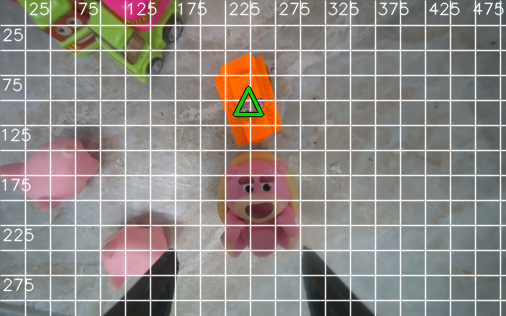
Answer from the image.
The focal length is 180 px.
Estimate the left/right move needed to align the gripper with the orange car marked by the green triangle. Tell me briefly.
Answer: Estimate: 0.6 cm to the right.
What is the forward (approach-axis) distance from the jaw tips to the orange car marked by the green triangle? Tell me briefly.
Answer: Around 2.3 cm forward.
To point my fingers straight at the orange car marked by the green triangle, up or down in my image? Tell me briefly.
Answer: Up from the camera's view.
